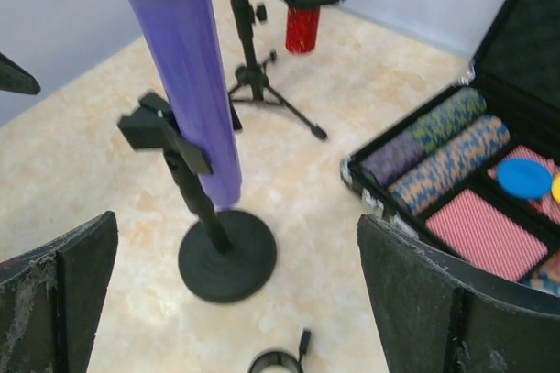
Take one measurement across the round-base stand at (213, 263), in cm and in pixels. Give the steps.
Actual span ≈ 10.8 cm
Opposite edges: (182, 279), (272, 236)
Apparent span = √((272 − 182)² + (279 − 236)²) = 100 px
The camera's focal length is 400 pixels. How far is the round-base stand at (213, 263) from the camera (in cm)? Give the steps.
Depth = focal length × actual span / apparent span = 400 × 10.8 / 100 = 43.2 cm
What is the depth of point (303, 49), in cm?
49.7
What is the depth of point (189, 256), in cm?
43.7
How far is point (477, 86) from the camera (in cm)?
47.7
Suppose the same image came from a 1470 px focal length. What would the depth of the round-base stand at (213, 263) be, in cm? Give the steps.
Depth = focal length × actual span / apparent span = 1470 × 10.8 / 100 = 158.8 cm
